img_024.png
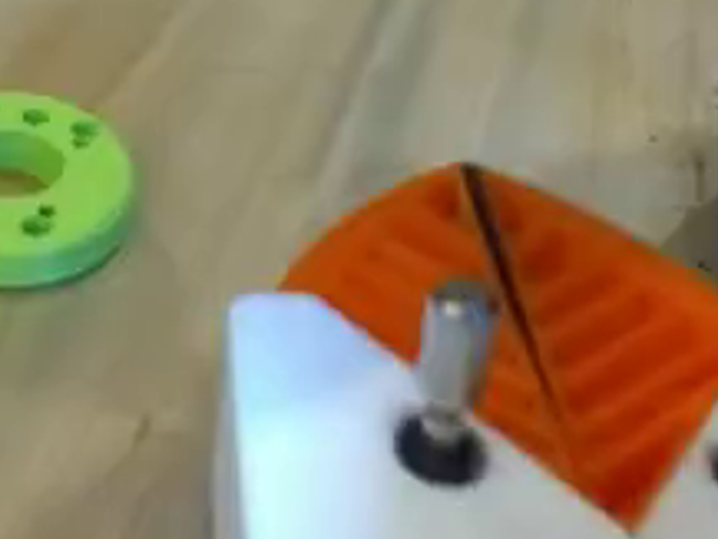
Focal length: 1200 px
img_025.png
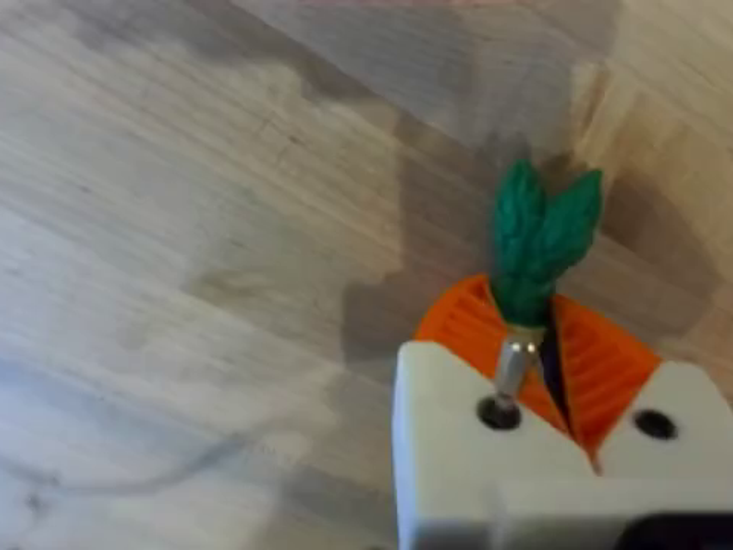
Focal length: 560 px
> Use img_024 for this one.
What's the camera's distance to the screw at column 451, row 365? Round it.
12 cm
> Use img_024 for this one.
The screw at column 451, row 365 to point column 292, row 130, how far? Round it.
37 cm
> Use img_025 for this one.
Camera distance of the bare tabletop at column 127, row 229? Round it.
18 cm
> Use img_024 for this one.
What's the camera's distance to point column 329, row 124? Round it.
49 cm
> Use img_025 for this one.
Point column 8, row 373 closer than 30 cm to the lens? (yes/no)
Yes
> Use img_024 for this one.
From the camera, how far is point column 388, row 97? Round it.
52 cm
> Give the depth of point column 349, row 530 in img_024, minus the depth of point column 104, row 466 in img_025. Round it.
-11 cm
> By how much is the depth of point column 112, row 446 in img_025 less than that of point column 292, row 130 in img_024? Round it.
27 cm
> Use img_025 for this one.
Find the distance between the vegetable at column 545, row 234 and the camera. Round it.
19 cm
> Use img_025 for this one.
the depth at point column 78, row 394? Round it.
20 cm
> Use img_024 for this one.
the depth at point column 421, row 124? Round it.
51 cm
